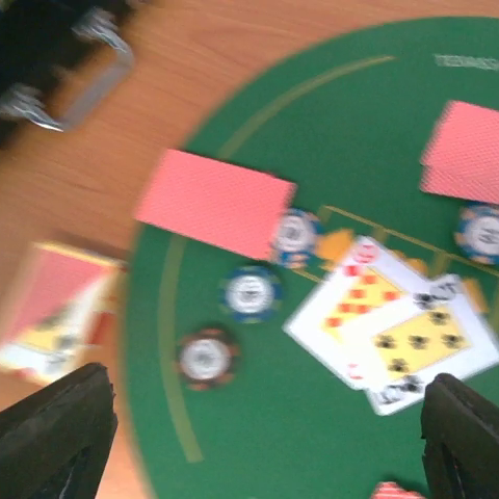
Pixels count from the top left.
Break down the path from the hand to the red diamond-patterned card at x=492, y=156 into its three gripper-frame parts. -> 6.2 inches to the right, 0.2 inches up and 8.9 inches forward
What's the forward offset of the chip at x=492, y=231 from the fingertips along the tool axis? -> Around 7.2 inches
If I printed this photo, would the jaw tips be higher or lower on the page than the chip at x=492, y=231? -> Lower
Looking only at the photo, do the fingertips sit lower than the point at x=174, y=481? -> No
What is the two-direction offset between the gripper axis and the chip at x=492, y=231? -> 5.8 inches to the right and 1.4 inches down
